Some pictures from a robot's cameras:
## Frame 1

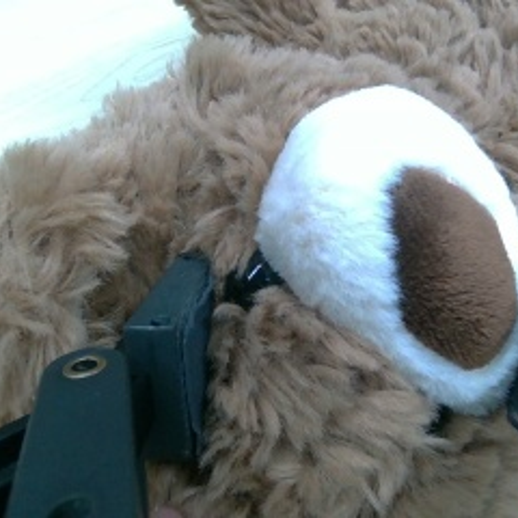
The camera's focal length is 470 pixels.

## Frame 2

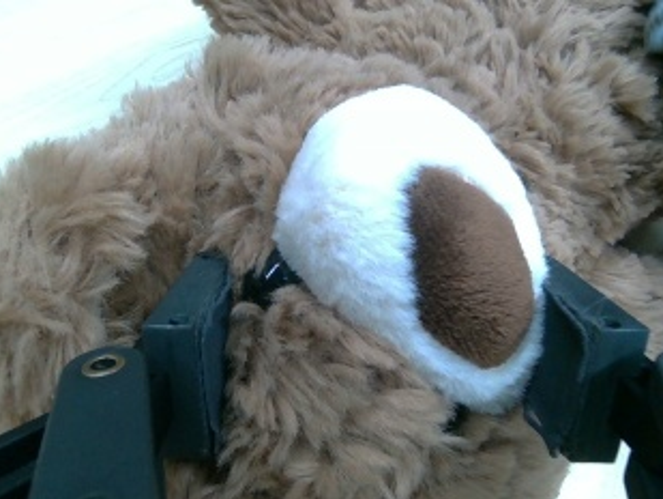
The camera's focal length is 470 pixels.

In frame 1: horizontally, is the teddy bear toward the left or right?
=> Left
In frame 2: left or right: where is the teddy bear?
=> Left
